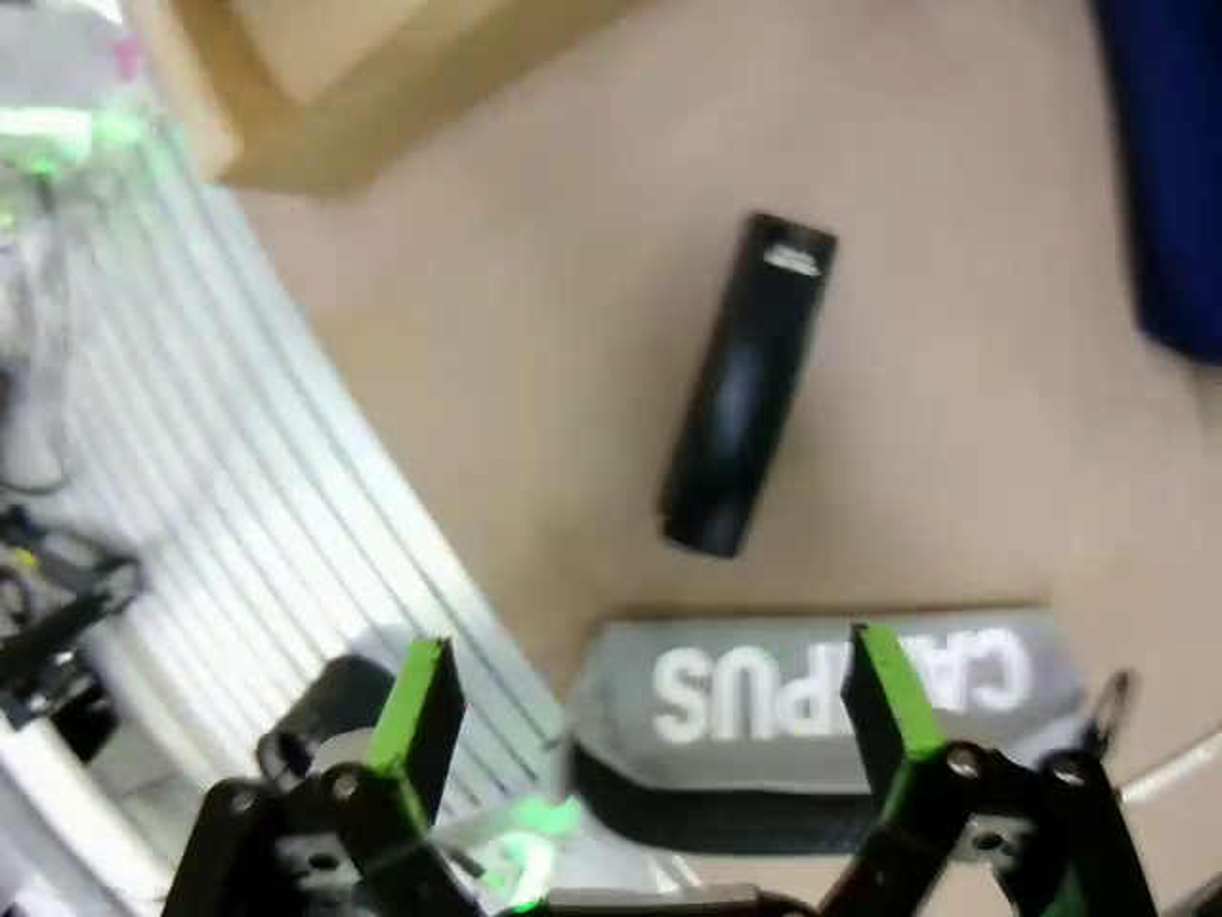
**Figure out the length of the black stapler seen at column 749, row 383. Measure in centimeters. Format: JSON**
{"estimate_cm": 11.0}

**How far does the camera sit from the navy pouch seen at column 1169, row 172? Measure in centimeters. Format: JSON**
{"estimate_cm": 18.2}

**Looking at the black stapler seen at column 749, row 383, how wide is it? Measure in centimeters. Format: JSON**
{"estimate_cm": 3.0}

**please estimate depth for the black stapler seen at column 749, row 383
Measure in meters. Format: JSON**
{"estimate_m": 0.210}

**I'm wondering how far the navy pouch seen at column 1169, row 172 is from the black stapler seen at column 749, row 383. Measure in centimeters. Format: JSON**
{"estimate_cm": 19.2}

